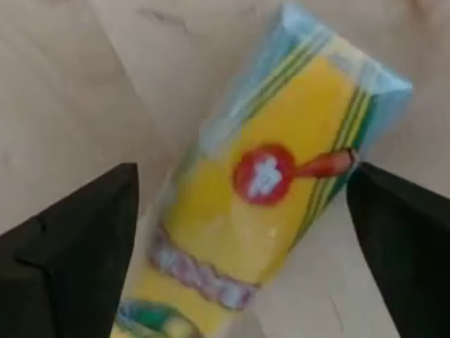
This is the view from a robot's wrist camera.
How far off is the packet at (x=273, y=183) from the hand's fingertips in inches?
Approx. 0.8 inches
